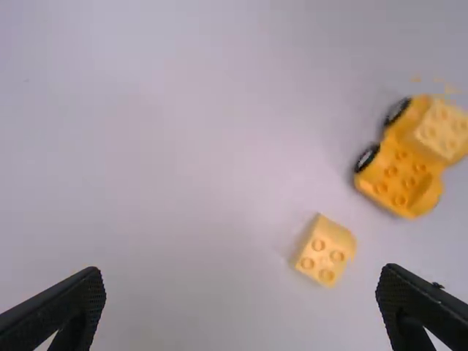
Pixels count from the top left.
How wide is the small yellow block at (329, 248), for grasping purposes, in millimetres? Leave out the unit.
32
I'm wondering how far the small yellow block at (329, 248) is from the dark wheel at (368, 156). [millimetres] Leave out the unit.
75
